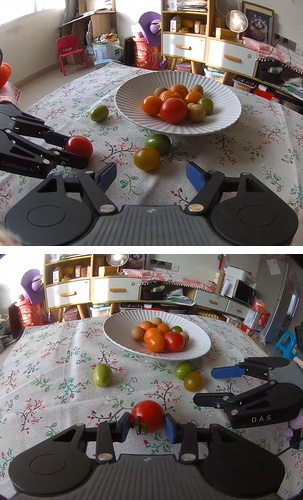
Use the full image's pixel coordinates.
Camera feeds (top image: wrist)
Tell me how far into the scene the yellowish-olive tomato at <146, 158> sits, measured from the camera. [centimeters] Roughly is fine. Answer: 16 centimetres.
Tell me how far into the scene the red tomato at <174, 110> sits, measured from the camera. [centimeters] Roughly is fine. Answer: 20 centimetres.
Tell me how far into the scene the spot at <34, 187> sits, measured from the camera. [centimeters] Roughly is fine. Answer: 14 centimetres.
